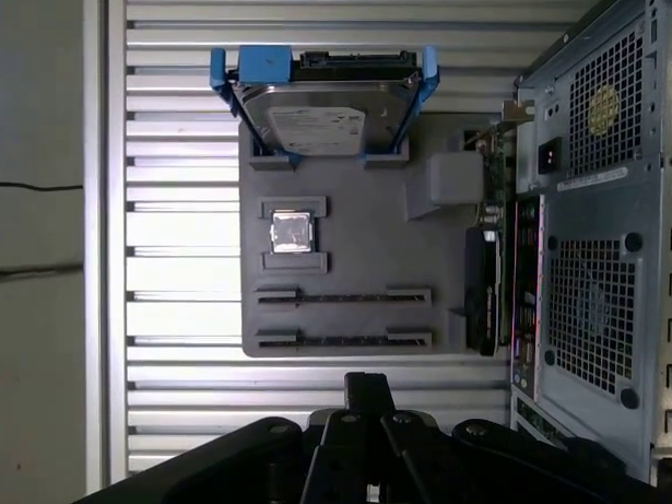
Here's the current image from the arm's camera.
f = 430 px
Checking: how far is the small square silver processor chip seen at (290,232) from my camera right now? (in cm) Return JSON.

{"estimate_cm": 35.7}

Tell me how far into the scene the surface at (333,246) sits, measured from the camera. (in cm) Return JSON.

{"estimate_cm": 36.8}

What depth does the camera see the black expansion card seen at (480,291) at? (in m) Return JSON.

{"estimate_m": 0.304}

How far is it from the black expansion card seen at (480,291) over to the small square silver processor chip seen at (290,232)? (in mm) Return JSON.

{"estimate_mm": 156}

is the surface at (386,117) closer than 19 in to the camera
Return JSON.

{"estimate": true}

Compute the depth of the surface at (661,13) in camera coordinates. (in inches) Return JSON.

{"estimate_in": 8.2}

